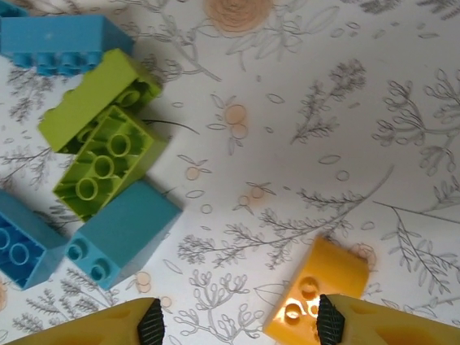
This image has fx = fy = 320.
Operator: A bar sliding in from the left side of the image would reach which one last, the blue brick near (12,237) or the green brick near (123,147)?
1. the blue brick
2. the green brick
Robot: 2
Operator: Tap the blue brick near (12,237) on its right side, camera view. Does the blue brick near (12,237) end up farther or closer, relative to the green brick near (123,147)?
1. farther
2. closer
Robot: 1
